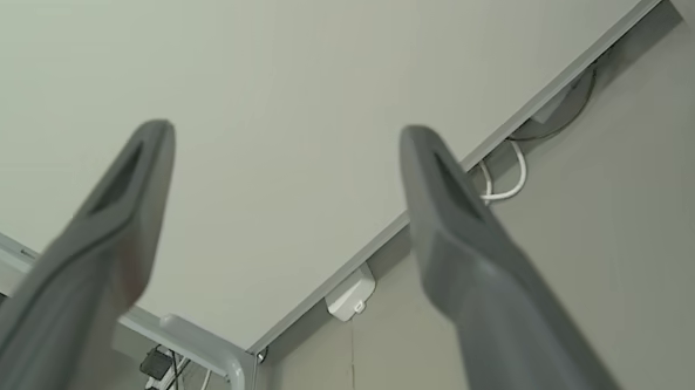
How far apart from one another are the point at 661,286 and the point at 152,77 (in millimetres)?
638

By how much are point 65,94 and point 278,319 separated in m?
0.531

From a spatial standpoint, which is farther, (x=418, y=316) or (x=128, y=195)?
(x=418, y=316)

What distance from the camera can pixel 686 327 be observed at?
58.8 centimetres

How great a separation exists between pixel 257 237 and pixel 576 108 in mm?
513

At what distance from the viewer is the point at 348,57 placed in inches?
29.15

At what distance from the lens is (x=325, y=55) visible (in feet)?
2.414

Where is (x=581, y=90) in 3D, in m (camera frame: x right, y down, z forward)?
(0.332, -0.150, 0.837)

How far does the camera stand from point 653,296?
63.0 centimetres

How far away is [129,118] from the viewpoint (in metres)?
0.772

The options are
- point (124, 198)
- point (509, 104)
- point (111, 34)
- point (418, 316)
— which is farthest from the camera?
point (418, 316)

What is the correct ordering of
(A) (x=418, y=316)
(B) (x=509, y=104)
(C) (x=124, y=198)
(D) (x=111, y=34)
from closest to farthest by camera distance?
(C) (x=124, y=198) < (D) (x=111, y=34) < (B) (x=509, y=104) < (A) (x=418, y=316)

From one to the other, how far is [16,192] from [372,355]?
602 millimetres

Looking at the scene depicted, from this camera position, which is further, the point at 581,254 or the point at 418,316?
the point at 418,316

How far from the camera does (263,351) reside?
46.24 inches

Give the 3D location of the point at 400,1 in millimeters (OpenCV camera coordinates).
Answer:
(65, -240, 698)

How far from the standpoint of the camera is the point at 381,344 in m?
0.932

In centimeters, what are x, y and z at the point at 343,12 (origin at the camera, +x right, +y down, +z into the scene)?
(-0.5, -22.9, 70.2)

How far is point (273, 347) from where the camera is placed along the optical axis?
3.886ft

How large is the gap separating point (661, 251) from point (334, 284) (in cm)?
50.5

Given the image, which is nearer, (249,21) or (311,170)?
(249,21)

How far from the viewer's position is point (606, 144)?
2.526 feet

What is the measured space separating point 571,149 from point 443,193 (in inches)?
30.61
